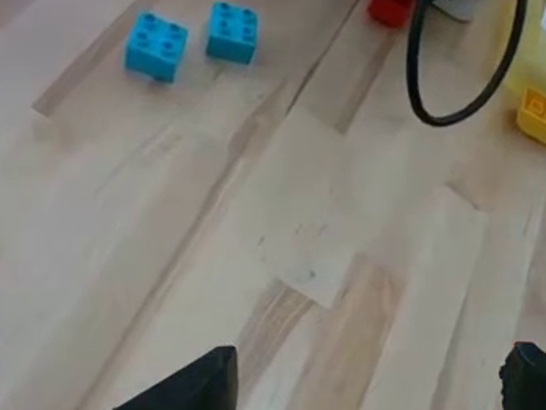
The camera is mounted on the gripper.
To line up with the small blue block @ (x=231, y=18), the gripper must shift left.
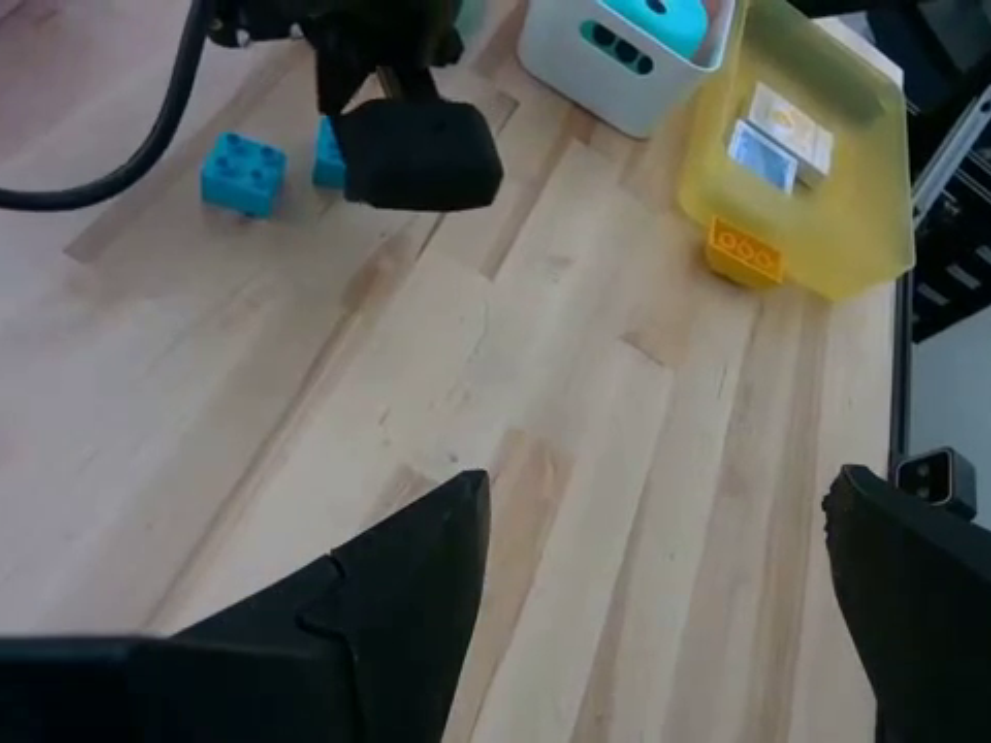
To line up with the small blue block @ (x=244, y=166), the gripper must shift left.
